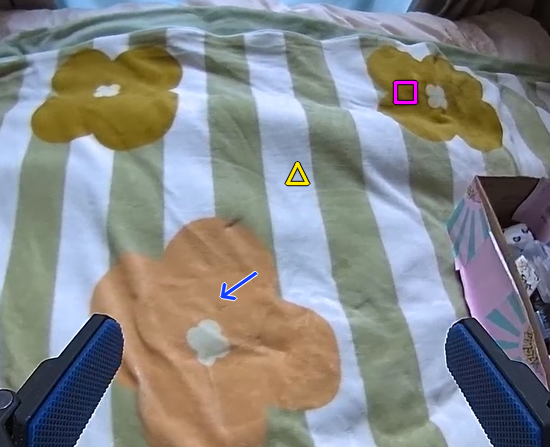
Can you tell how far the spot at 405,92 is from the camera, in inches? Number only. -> 24.6
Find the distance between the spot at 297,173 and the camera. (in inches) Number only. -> 20.7
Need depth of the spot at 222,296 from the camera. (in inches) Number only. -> 17.1
